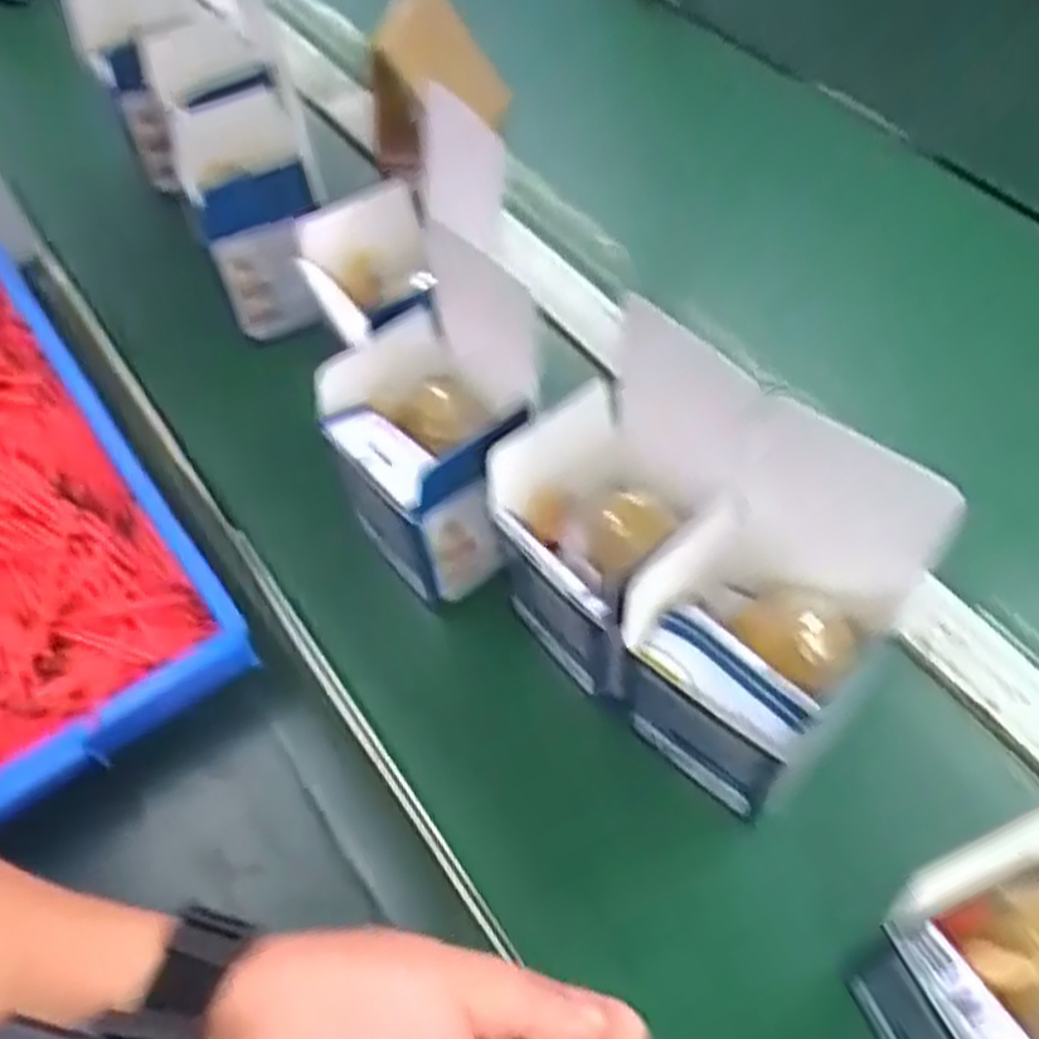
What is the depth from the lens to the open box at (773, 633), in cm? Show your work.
Opposite edges: (893, 450), (669, 761)
Actual size parallel to the image plane ~ 16.4 cm
Size in pixels = sqrt((893 - 669)**2 + (761 - 450)**2) = 383 px
Focal length ~ 970 px
Distance = focal length * actual size / size in pixels = 970 * 16.4 / 383 = 41.5 cm
